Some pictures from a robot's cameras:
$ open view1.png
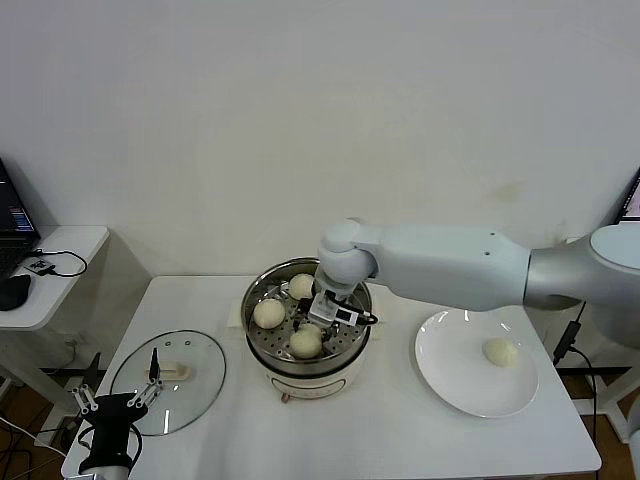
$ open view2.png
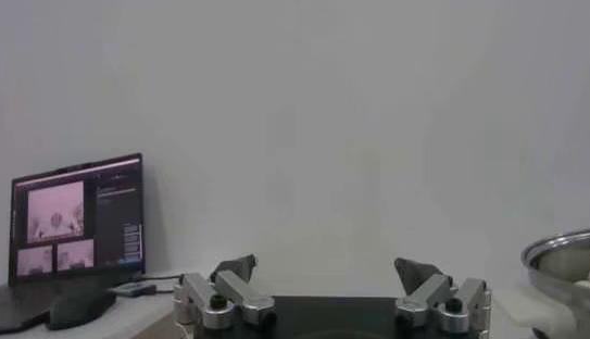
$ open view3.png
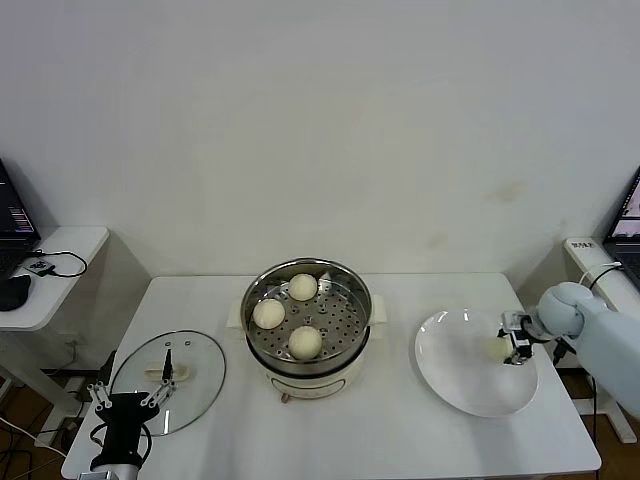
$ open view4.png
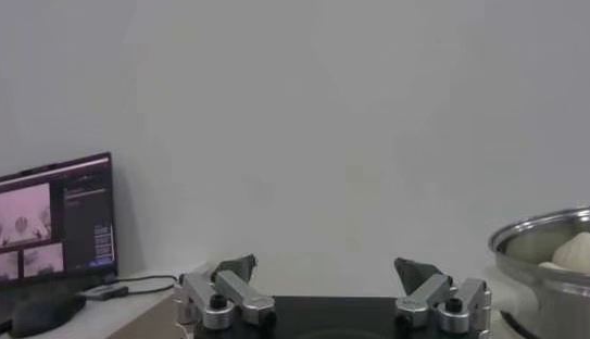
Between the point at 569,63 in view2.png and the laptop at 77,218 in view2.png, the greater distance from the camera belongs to the laptop at 77,218 in view2.png.
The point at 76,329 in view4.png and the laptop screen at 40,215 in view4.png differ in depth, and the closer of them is the point at 76,329 in view4.png.
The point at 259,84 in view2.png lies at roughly 29 inches from the camera.
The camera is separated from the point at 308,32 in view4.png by 27 inches.
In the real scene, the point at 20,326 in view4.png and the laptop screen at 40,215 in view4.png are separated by 16 inches, point to point.
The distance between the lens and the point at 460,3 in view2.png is 25 inches.
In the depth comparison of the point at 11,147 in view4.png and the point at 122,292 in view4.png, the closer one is the point at 122,292 in view4.png.
